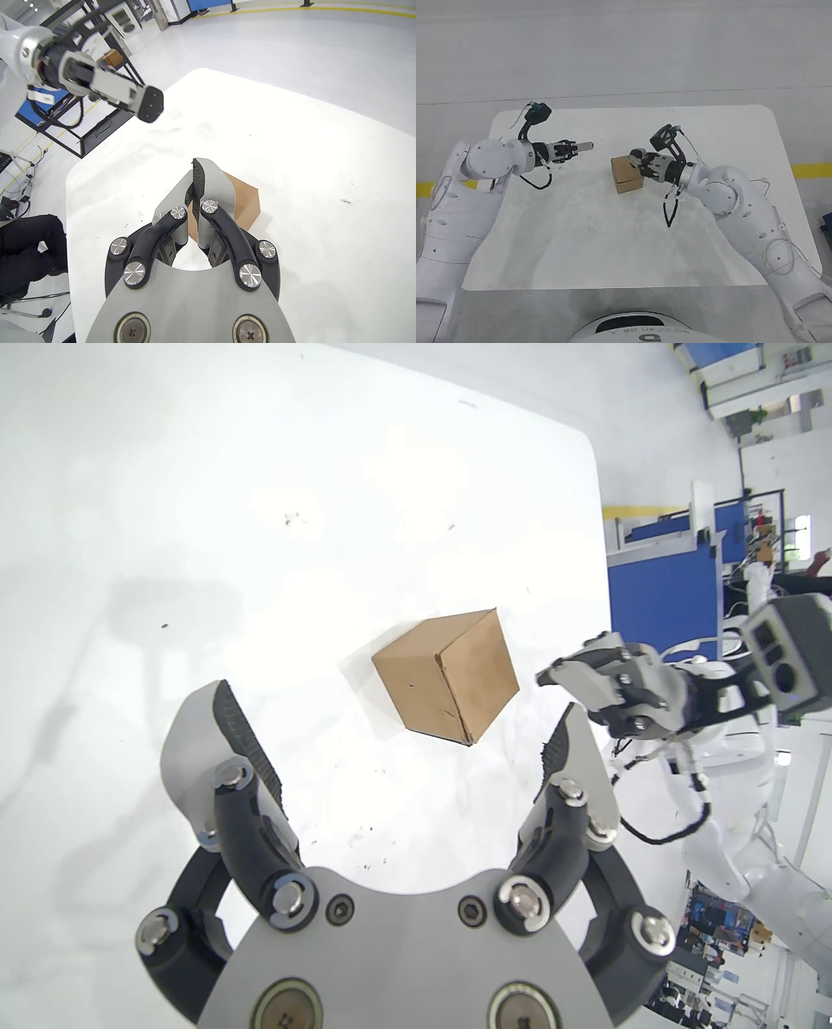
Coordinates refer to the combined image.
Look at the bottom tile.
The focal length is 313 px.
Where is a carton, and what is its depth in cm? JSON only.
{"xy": [447, 680], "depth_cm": 22.3}
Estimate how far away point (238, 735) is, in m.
0.08
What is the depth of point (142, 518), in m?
0.17
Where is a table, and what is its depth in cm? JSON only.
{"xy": [193, 506], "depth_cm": 18.6}
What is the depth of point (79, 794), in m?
0.16
